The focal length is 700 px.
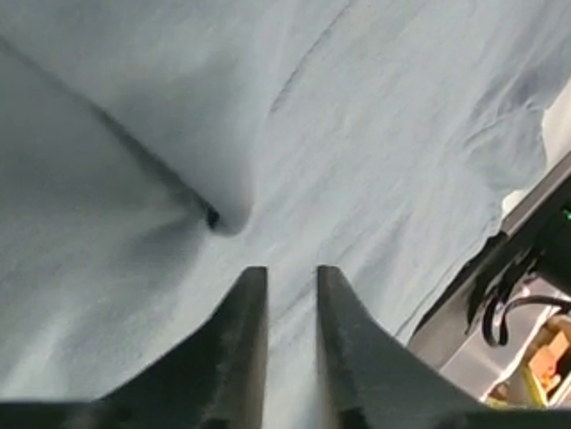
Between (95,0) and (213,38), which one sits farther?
(213,38)

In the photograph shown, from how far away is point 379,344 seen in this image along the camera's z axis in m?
0.10

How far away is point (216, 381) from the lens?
8.4cm

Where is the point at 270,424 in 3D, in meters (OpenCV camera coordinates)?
(-0.006, 0.083, 0.273)

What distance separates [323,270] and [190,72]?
4.7 cm

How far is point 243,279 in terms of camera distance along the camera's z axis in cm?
13.1

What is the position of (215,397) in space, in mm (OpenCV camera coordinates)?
(-8, 21, 79)

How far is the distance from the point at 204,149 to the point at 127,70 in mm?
29

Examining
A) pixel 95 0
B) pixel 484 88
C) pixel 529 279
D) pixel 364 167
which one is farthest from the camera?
pixel 529 279

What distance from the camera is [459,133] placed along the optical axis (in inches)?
10.00

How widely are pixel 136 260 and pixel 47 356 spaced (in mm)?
26

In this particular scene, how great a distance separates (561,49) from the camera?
28.9 cm

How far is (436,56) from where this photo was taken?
0.20 metres

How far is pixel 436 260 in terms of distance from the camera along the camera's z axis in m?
0.34

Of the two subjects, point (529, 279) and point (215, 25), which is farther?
point (529, 279)

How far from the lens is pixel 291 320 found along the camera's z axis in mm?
227

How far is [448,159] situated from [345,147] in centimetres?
8.4

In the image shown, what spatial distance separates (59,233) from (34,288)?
12 millimetres

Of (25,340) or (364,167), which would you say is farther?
(364,167)

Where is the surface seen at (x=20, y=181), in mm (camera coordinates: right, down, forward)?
(-42, -5, 109)

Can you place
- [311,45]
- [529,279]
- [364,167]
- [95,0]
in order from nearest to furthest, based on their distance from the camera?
[95,0] → [311,45] → [364,167] → [529,279]

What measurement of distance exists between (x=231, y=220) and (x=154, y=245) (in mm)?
22

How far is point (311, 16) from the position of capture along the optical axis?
0.475 feet
